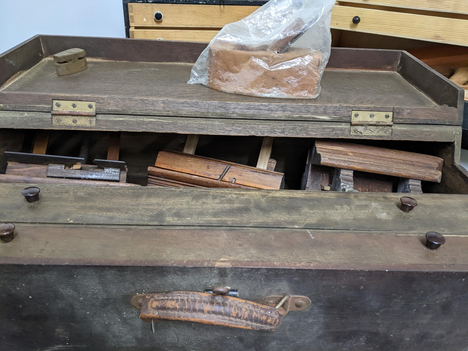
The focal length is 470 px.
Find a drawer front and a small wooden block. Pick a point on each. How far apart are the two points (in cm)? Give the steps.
Drawer front: pixel (187, 14), depth ≈ 125.8 cm
Small wooden block: pixel (71, 67), depth ≈ 90.4 cm
Offset across the image ≈ 29.4 cm
Depth offset = 125.8 - 90.4 = 35.4 cm
Straight-line distance = √(offset across the image² + depth offset²) = √(29.4² + 35.4²) = 46.0 cm
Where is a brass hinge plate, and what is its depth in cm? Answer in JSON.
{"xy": [73, 108], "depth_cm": 78.0}
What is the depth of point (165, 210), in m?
0.66
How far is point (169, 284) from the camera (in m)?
0.60
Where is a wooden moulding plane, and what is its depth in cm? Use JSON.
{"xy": [213, 170], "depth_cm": 85.4}
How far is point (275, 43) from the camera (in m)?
0.84
